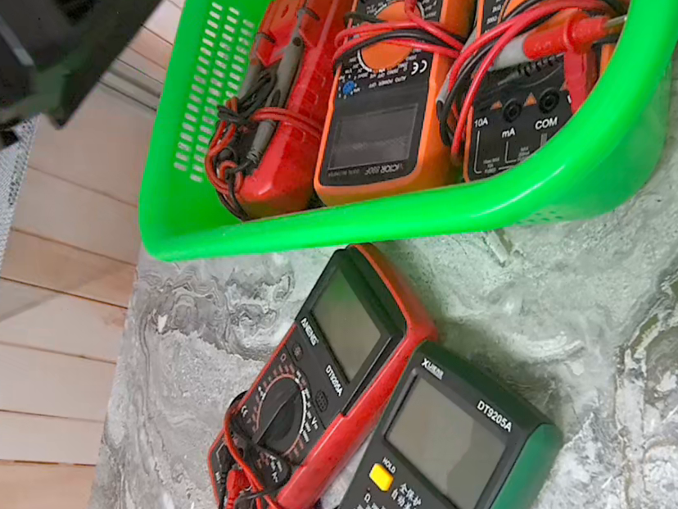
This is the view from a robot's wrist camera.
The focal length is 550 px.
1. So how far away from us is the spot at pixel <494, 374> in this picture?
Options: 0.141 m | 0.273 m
0.273 m
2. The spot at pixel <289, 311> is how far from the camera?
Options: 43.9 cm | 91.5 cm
43.9 cm
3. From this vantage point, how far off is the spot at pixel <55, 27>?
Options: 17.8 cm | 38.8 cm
17.8 cm
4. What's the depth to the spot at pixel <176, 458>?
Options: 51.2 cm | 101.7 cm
51.2 cm
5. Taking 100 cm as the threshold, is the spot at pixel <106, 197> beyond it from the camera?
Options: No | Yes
No
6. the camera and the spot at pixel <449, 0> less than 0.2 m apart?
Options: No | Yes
No
